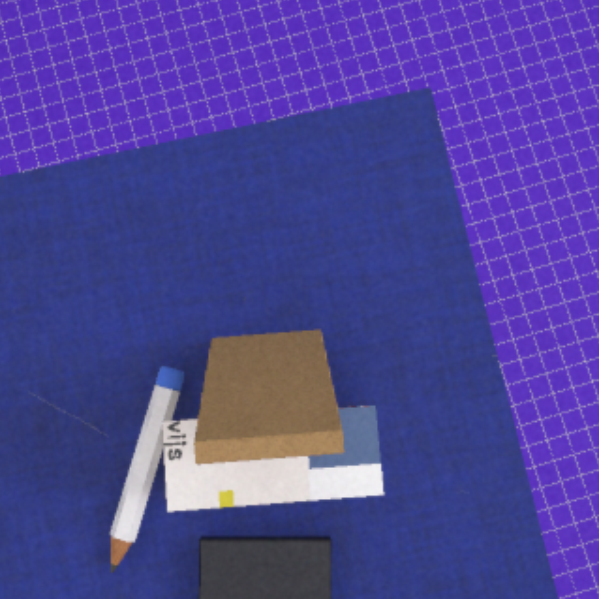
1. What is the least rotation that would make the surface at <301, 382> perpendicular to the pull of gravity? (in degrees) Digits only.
68
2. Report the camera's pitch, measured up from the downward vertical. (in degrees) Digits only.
7
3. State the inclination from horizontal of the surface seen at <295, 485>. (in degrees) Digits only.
0
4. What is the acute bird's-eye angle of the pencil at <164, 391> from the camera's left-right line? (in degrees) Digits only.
74
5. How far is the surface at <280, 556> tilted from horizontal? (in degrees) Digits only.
0
